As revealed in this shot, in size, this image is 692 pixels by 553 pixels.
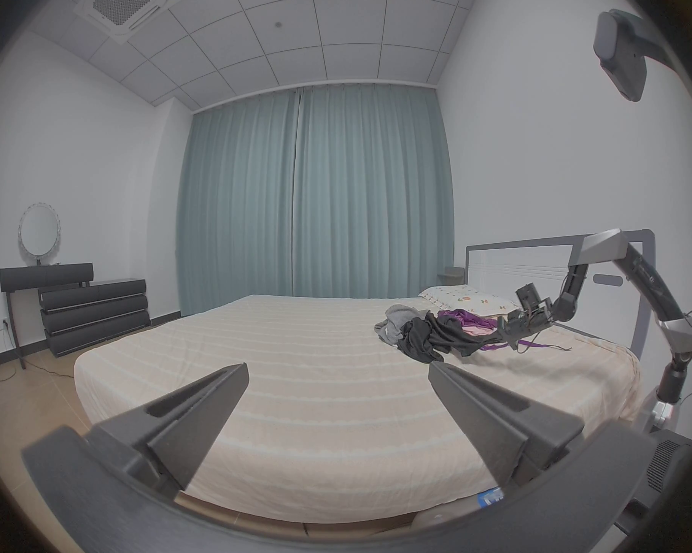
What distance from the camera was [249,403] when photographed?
1.250 feet

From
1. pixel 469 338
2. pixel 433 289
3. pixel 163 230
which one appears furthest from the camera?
pixel 163 230

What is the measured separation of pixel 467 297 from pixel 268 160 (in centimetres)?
228.3

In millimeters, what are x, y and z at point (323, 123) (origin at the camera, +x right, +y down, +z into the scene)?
(-243, -1705, 1838)

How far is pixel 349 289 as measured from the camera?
1993 millimetres

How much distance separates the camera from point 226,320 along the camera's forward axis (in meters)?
0.929

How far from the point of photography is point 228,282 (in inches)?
79.88

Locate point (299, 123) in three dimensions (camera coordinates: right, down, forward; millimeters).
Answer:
(-512, -1742, 1843)

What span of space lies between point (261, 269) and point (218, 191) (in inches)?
43.31

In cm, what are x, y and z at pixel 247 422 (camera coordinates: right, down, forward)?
(-20.0, 30.1, 32.1)

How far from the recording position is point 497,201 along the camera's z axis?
3.892ft

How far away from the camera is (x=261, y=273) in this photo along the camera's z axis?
2.003 metres

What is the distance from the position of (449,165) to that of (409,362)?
214.7 centimetres

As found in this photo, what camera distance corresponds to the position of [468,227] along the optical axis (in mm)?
1632

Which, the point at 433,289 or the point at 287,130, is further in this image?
the point at 287,130

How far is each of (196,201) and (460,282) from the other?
308.6 cm

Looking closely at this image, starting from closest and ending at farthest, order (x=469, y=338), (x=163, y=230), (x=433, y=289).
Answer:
(x=469, y=338) < (x=433, y=289) < (x=163, y=230)

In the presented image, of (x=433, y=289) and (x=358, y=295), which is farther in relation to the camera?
(x=358, y=295)

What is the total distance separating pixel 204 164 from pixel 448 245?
3055 mm

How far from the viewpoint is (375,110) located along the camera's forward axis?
180.5 cm

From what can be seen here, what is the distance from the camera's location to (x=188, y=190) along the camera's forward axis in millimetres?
1947

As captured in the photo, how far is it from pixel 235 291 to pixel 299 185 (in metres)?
1.367
